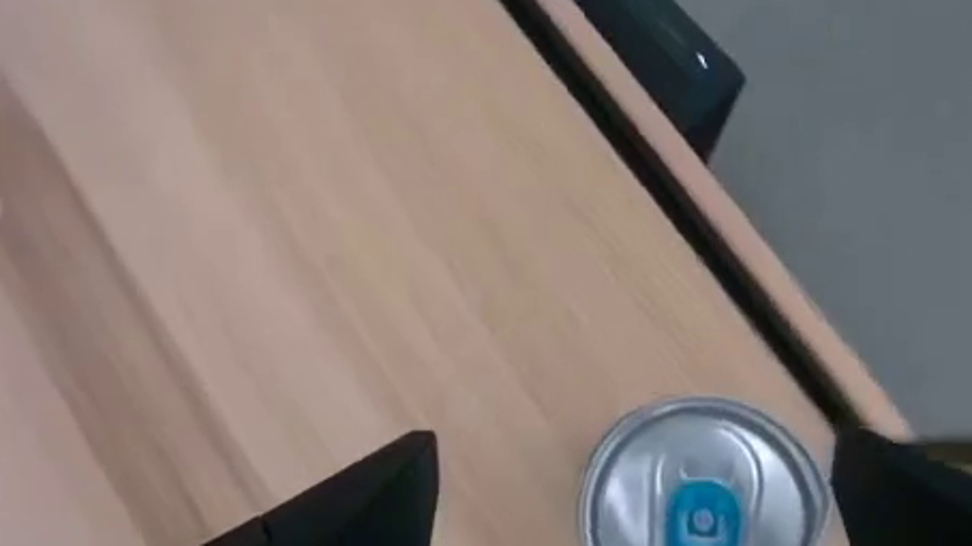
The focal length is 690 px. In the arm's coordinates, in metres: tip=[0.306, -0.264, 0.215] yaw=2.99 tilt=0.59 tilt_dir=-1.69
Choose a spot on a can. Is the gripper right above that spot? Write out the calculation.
Can: at (705, 502)
Spot straight below the gripper: (629, 464)
Offset right in the picture ≈ 0.016 m
Offset up in the picture ≈ -0.009 m
Picture right, in the arm's axes = (cos(yaw), sin(yaw)) = (cos(2.99), sin(2.99)) = (-0.989, 0.151)
Picture up, in the arm's axes = (-sin(yaw), cos(yaw)) = (-0.151, -0.989)
Move = offset right × picture right + offset up × picture up = 0.016 × (-0.989, 0.151) + (-0.009) × (-0.151, -0.989) = (-0.014, 0.011) m
New position = tip + move = (0.306, -0.264) + (-0.014, 0.011) = (0.292, -0.253) m
Distance to move = √((-0.014)² + 0.011²) = 0.018 m
Lined up (within 0.02 m)? 0.018 < 0.02, so yes
